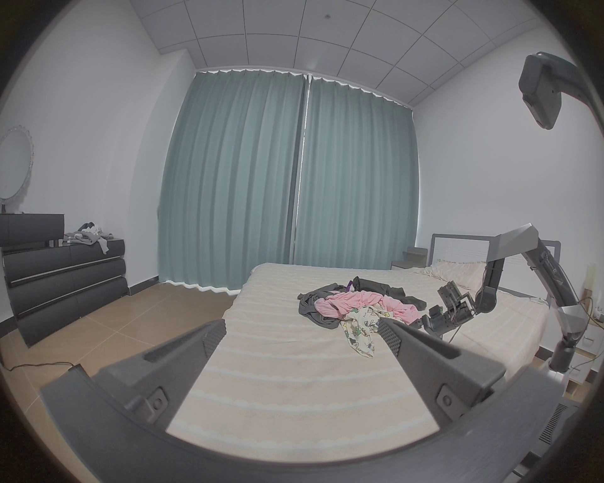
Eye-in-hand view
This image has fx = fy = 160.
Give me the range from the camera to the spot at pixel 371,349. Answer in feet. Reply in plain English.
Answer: 1.3 feet, roughly.
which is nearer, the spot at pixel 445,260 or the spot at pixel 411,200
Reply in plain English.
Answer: The nearer one is the spot at pixel 445,260.
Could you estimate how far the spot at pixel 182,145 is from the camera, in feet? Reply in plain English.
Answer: The spot at pixel 182,145 sits about 4.8 feet away.
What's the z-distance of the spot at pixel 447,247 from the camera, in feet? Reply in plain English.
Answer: 4.7 feet or so.
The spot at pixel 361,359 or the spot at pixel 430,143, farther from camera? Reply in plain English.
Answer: The spot at pixel 430,143, by depth.
